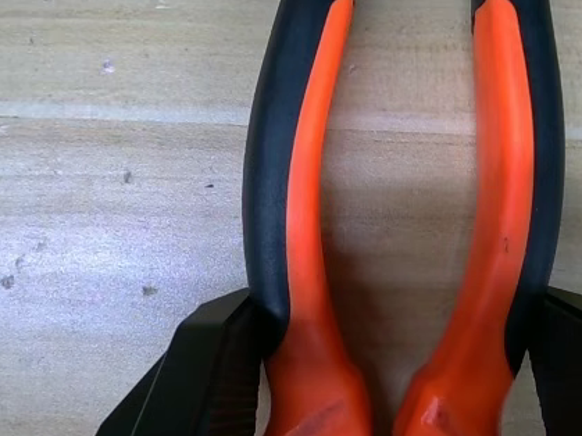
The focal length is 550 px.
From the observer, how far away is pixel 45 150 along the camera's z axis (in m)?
0.120

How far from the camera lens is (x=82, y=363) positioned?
111 mm

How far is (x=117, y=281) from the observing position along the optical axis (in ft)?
0.371

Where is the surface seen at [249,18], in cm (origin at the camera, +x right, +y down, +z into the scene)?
(-0.9, -4.2, 12.0)

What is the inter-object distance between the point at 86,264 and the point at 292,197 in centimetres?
5.0

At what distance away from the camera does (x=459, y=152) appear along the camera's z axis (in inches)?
4.29

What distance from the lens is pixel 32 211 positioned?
11.7 centimetres

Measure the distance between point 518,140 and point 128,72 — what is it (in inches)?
3.19

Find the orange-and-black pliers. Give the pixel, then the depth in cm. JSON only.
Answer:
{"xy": [496, 197], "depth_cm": 9.1}

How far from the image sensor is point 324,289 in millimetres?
89

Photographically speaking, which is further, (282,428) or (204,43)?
(204,43)

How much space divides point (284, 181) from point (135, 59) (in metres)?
0.053

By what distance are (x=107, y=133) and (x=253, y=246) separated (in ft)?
0.158

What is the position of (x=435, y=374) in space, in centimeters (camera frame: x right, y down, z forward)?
(2.3, 2.5, 8.4)

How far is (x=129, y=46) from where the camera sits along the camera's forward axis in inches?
4.81

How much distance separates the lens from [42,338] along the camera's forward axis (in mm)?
112

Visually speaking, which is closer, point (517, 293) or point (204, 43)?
point (517, 293)

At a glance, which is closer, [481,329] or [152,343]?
[481,329]
